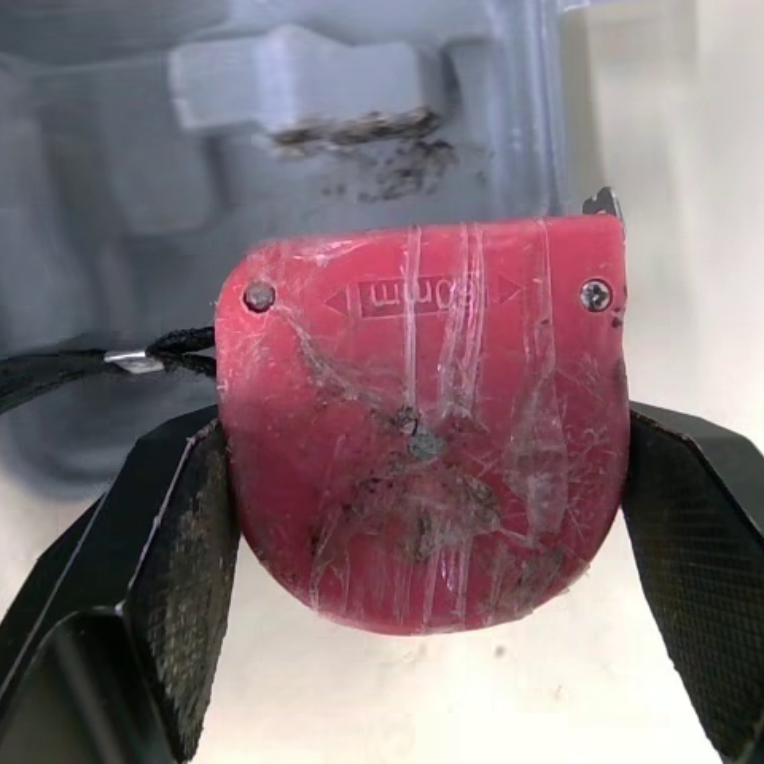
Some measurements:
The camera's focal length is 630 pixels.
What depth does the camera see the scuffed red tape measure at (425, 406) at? 8.5 centimeters
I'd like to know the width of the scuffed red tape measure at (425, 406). 5.5 centimeters
